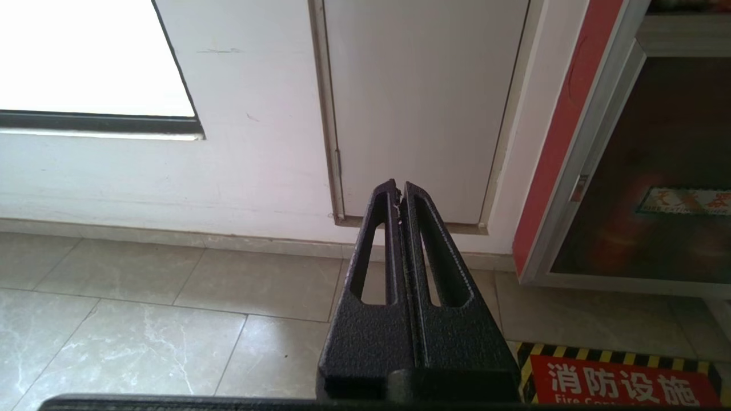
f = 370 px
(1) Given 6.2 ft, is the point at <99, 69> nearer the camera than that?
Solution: yes
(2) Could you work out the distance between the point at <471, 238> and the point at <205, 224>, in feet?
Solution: 3.5
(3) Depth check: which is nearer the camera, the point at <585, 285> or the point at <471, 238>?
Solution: point at <585, 285>
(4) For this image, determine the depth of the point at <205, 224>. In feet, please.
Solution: 5.0
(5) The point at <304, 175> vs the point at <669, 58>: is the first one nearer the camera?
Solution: no
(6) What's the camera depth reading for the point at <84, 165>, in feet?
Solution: 4.6
